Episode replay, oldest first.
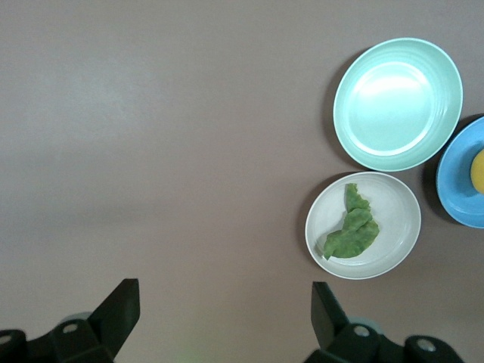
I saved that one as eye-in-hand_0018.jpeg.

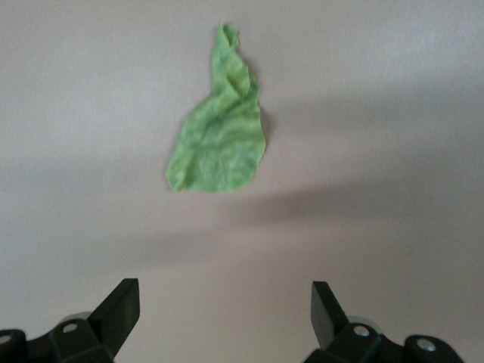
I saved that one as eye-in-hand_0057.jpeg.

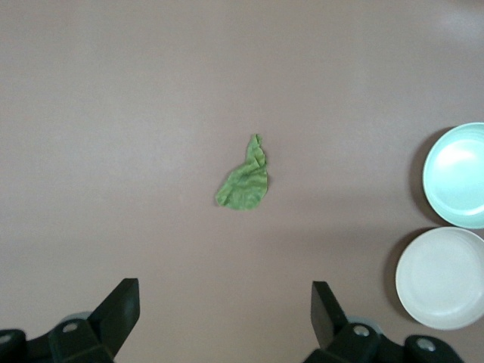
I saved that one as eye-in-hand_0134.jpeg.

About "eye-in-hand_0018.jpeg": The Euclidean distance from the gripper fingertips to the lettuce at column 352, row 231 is 15 inches.
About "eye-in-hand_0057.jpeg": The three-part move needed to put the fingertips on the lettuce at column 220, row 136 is 0 inches left, 4 inches up and 4 inches forward.
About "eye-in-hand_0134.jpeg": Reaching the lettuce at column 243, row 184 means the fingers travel 0 inches right, 1 inch up and 16 inches forward.
